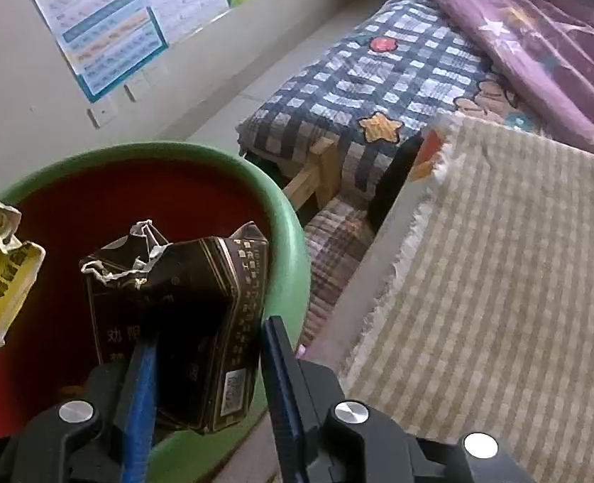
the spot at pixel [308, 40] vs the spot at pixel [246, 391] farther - the spot at pixel [308, 40]
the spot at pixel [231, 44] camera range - 69.8 in
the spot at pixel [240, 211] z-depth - 10.3 in
